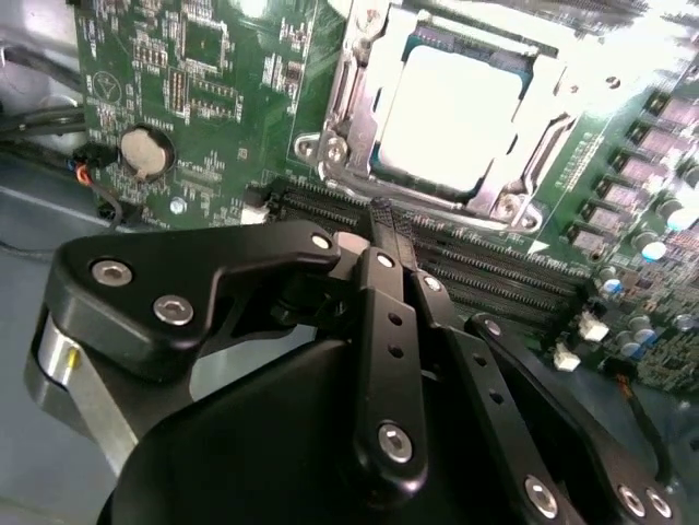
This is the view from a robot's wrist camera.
depth reading for the cpu seen at (x=458, y=115) ... 0.147 meters
estimated depth of the motherboard socket seen at (x=437, y=108) ... 0.148 meters
more distant of the round coin battery seen at (x=145, y=152) / point (x=387, y=95) ... the round coin battery seen at (x=145, y=152)
